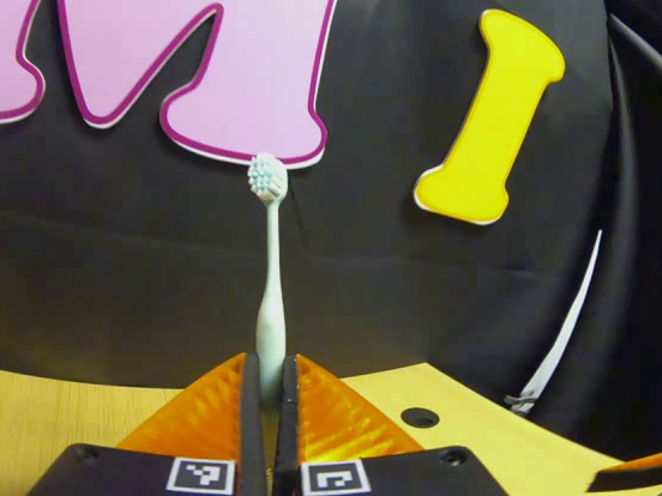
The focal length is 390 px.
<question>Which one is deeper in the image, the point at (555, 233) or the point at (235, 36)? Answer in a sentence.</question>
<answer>Between the point at (235, 36) and the point at (555, 233), the greater distance from the camera belongs to the point at (555, 233).</answer>
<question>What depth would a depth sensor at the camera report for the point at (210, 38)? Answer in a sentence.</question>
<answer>The distance between the lens and the point at (210, 38) is 24.3 cm.</answer>
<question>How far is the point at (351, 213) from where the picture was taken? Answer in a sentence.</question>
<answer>In this image, the depth of the point at (351, 213) is roughly 37.9 cm.</answer>
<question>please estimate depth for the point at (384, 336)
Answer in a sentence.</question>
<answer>The estimated depth of the point at (384, 336) from the camera is 48.2 cm.</answer>
